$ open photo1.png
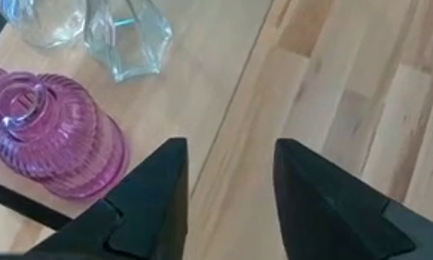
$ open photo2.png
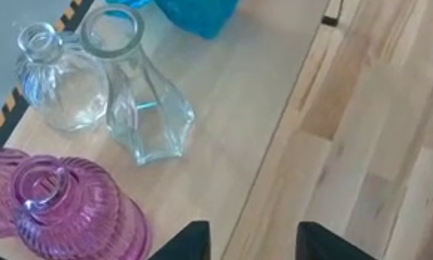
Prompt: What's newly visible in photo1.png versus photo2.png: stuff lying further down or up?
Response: down

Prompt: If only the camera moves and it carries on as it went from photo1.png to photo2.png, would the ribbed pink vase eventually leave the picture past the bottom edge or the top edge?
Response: the bottom edge

